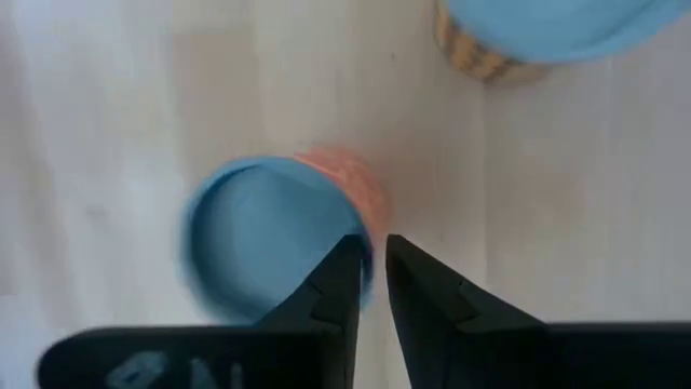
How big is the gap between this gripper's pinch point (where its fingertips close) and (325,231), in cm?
2.1

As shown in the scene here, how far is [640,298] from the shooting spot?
13.2cm

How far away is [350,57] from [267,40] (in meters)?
0.038

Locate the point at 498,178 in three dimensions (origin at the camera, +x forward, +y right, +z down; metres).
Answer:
(0.137, 0.060, -0.006)

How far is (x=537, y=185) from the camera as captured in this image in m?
0.134

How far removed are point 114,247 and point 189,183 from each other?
69mm

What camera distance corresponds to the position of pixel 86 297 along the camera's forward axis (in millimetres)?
214

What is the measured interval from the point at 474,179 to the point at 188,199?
138 millimetres

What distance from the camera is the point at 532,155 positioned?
0.132m

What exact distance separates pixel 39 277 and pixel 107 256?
64 millimetres

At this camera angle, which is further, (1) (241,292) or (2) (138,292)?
(2) (138,292)

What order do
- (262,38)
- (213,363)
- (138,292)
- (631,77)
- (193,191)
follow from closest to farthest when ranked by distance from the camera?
(213,363) < (631,77) < (262,38) < (193,191) < (138,292)

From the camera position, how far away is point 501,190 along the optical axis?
0.138m

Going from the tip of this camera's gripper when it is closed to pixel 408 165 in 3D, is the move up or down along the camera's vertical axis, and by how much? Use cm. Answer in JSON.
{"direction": "up", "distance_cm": 3.0}

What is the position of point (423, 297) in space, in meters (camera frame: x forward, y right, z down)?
(0.078, 0.018, 0.023)

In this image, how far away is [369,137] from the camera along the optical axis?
147mm

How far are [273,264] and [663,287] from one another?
14.5cm

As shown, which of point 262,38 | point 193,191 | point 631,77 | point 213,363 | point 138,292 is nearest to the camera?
point 213,363

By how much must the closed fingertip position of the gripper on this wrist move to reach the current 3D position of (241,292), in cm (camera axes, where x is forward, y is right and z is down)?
(1.5, -4.7, 1.7)

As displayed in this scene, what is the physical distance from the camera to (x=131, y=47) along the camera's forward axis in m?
0.169

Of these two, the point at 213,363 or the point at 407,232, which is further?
the point at 407,232

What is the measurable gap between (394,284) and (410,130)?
0.227 ft

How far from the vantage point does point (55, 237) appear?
21.0 cm

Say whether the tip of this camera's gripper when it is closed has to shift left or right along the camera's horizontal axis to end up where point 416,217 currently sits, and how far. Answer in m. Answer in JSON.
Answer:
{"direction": "right", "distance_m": 0.020}

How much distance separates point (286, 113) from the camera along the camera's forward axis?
15.5 cm

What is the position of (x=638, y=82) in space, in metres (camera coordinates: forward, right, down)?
(0.119, 0.101, -0.038)

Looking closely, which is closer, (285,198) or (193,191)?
(285,198)
